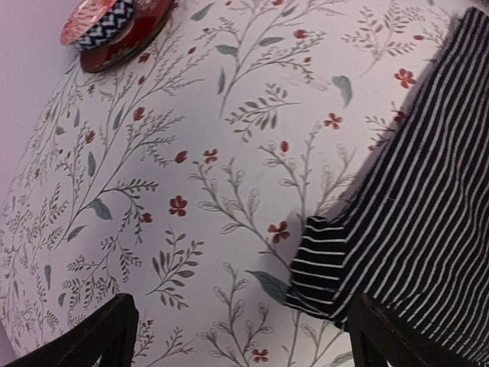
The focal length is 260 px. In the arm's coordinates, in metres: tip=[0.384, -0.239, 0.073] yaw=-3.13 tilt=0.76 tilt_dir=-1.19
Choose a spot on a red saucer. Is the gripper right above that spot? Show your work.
Red saucer: pixel (151, 15)
Going straight down, the gripper lands at: (278, 286)
Offset right in the picture ≈ -0.133 m
Offset up in the picture ≈ 0.281 m
Picture right, in the arm's axes = (cos(yaw), sin(yaw)) = (cos(-3.13), sin(-3.13)) = (-1.000, -0.012)
Picture up, in the arm's axes = (-sin(yaw), cos(yaw)) = (0.012, -1.000)
Move = offset right · picture right + offset up · picture up = -0.133 · (-1.000, -0.012) + 0.281 · (0.012, -1.000) = (0.136, -0.279) m
Target = tip + move = (0.384, -0.239) + (0.136, -0.279) = (0.520, -0.518) m
Length of the move = √(0.136² + (-0.279)²) = 0.310 m
Lined up (within 0.02 m)? 0.310 ≥ 0.02, so no
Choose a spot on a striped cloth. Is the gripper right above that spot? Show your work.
Striped cloth: pixel (408, 246)
Going straight down, the gripper lands at: (278, 286)
Offset right in the picture ≈ 0.080 m
Offset up in the picture ≈ 0.020 m
Picture right, in the arm's axes = (cos(yaw), sin(yaw)) = (cos(-3.13), sin(-3.13)) = (-1.000, -0.012)
Picture up, in the arm's axes = (-sin(yaw), cos(yaw)) = (0.012, -1.000)
Move = offset right · picture right + offset up · picture up = 0.080 · (-1.000, -0.012) + 0.020 · (0.012, -1.000) = (-0.080, -0.021) m
Target = tip + move = (0.384, -0.239) + (-0.080, -0.021) = (0.304, -0.260) m
Length of the move = √((-0.080)² + (-0.021)²) = 0.083 m
Lined up (within 0.02 m)? 0.083 ≥ 0.02, so no
